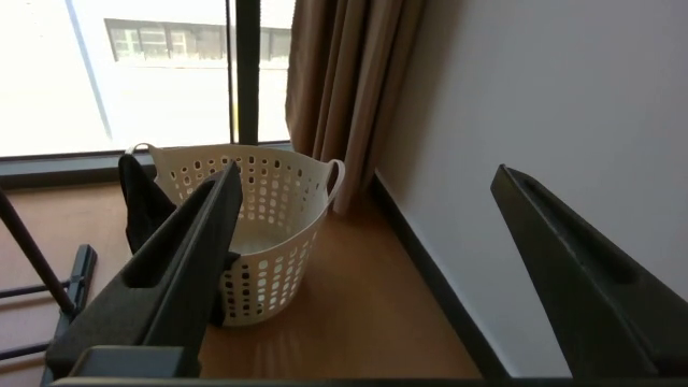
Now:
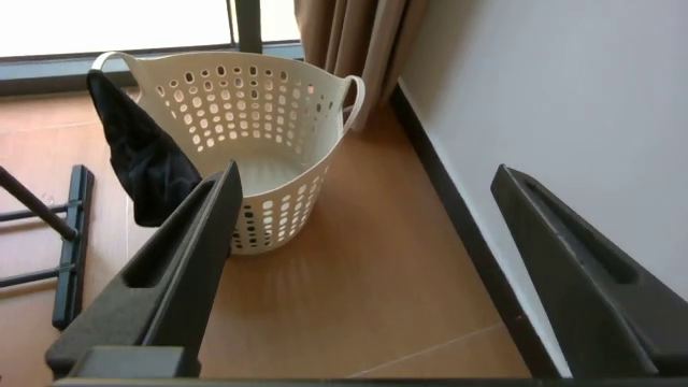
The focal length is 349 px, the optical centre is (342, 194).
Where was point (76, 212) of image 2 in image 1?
[78, 287]
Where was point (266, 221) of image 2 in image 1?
[260, 284]
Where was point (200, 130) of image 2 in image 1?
hidden
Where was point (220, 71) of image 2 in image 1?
[223, 161]
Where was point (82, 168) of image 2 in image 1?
[88, 247]
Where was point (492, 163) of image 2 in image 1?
[461, 232]
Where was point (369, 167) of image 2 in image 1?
[353, 246]
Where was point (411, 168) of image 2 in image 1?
[392, 246]
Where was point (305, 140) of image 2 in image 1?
[295, 219]
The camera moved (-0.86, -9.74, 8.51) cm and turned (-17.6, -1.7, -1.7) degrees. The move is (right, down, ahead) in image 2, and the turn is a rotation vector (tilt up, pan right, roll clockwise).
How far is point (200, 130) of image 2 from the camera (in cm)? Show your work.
In image 1: hidden, so can't triangulate
Depth by eye: about 86.0 cm
